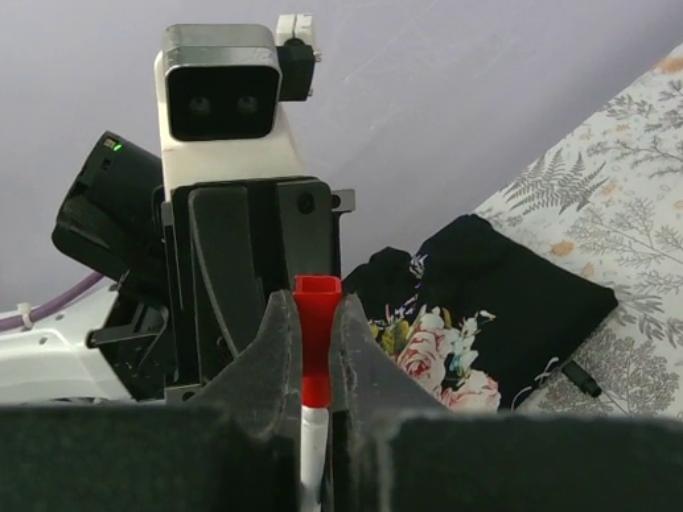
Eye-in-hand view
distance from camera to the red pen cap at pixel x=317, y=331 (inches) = 4.5
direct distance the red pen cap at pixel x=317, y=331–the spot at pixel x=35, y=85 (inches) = 23.4
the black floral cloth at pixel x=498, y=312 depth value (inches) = 20.4
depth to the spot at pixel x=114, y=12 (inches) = 22.3
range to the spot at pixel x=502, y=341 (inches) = 19.3
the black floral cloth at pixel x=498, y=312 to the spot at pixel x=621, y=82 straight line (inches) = 16.0
